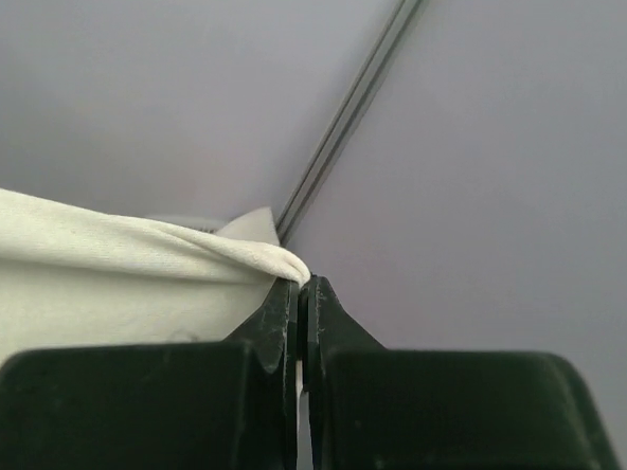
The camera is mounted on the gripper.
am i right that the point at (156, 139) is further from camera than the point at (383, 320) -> yes
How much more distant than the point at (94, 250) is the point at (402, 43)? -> Seen from the camera, the point at (402, 43) lies further off than the point at (94, 250) by about 17.5 inches.
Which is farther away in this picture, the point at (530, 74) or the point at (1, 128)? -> Between the point at (530, 74) and the point at (1, 128), the greater distance from the camera belongs to the point at (1, 128).
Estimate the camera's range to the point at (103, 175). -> From where the picture was taken, the point at (103, 175) is about 26.6 inches away.
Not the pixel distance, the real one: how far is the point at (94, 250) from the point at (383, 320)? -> The point at (94, 250) and the point at (383, 320) are 17.7 inches apart.
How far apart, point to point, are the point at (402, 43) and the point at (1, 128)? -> The segment joining the point at (402, 43) and the point at (1, 128) has a length of 23.1 inches.
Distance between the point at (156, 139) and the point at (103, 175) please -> The straight-line distance between the point at (156, 139) and the point at (103, 175) is 4.4 inches.
